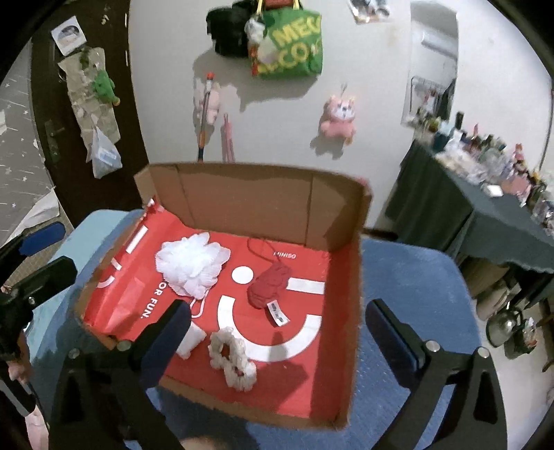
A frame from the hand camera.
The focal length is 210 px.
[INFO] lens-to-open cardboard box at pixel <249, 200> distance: 0.314 m.
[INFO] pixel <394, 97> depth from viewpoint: 0.782 m.
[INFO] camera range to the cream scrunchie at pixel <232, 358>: 0.205 m.
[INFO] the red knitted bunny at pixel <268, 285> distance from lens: 0.271 m.
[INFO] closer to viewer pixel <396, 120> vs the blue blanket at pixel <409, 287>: The blue blanket at pixel <409, 287>.
